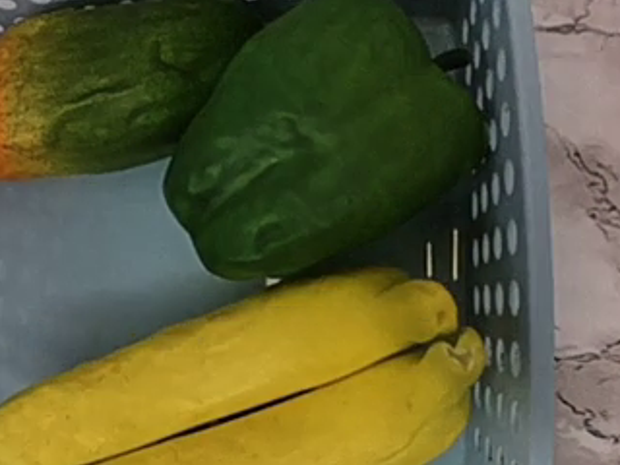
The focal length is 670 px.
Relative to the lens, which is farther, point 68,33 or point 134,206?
point 134,206

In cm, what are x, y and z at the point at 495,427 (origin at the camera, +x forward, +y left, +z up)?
(18.0, -5.3, -5.5)

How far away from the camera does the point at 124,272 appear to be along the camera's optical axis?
237 millimetres

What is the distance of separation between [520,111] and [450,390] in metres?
0.076

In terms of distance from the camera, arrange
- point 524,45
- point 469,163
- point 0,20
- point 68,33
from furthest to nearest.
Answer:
1. point 0,20
2. point 68,33
3. point 469,163
4. point 524,45

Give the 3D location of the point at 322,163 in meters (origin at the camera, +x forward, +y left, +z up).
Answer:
(0.170, -0.003, 0.017)

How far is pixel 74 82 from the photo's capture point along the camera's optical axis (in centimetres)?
19.2

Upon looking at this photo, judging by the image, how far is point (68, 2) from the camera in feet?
0.722

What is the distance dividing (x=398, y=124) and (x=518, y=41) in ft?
0.120

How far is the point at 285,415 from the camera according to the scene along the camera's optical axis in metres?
0.196

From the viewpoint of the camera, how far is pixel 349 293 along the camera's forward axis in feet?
0.603

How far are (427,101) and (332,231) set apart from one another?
41mm

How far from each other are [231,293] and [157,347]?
0.038 metres

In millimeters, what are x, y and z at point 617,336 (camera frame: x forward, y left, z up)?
(219, -109, -36)

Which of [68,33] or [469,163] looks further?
[68,33]

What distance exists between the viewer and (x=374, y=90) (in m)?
0.166

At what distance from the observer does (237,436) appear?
0.197 metres

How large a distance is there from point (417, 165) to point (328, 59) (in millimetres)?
36

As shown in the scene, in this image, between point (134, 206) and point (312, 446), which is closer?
point (312, 446)

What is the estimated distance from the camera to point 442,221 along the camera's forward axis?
22.6 cm

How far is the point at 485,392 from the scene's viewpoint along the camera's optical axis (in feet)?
0.635

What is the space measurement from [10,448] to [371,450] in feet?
0.372

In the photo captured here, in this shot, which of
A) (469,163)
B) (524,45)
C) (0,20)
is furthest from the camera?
(0,20)
